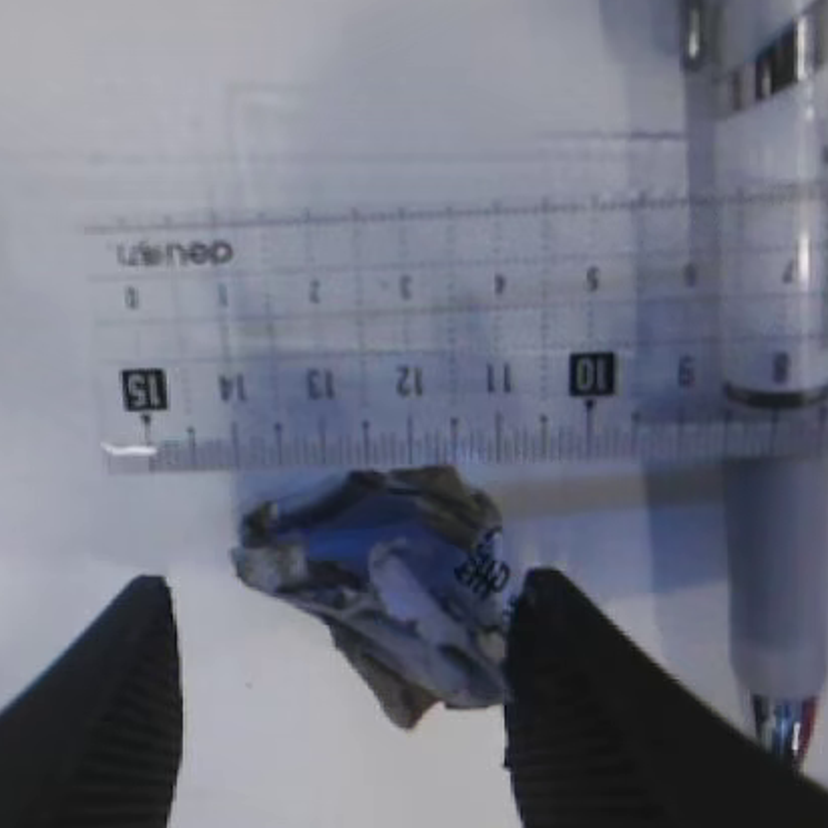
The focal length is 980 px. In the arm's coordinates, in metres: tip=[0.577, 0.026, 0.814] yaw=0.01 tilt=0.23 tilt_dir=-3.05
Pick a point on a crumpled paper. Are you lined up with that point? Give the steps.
Crumpled paper: pixel (382, 583)
Where the gripper would land: (336, 600)
Offset right in the picture ≈ 0.006 m
Offset up in the picture ≈ 0.004 m
Picture right, in the arm's axes = (cos(yaw), sin(yaw)) = (cos(0.01), sin(0.01)) = (1.000, 0.010)
Picture up, in the arm's axes = (-sin(yaw), cos(yaw)) = (-0.010, 1.000)
Move = offset right × picture right + offset up × picture up = 0.006 × (1.000, 0.010) + 0.004 × (-0.010, 1.000) = (0.006, 0.004) m
Target = tip + move = (0.577, 0.026) + (0.006, 0.004) = (0.583, 0.030) m
Length of the move = √(0.006² + 0.004²) = 0.007 m
Lined up (within 0.02 m)? 0.007 < 0.02, so yes
